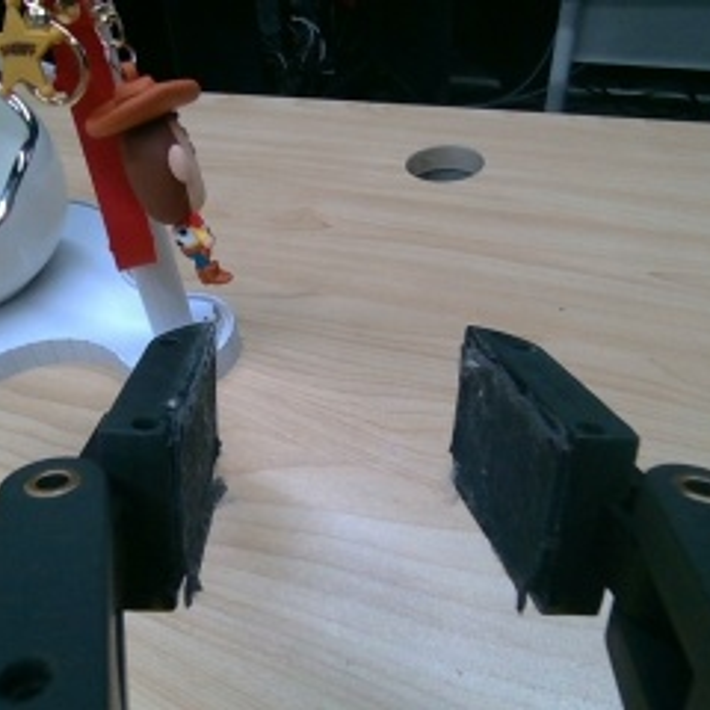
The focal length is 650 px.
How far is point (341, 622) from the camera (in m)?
0.209
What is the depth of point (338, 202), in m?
0.404
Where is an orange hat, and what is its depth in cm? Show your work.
Pixel: (146, 99)
Opposite edges: (87, 121), (189, 80)
Size in pixels = √((189 − 87)² + (121 − 80)²) = 110 px
True size ≈ 3.4 cm
Distance from the camera = focal length × true size ÷ size in pixels = 650 × 3.4 ÷ 110 = 20.1 cm
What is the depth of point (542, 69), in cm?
175.2
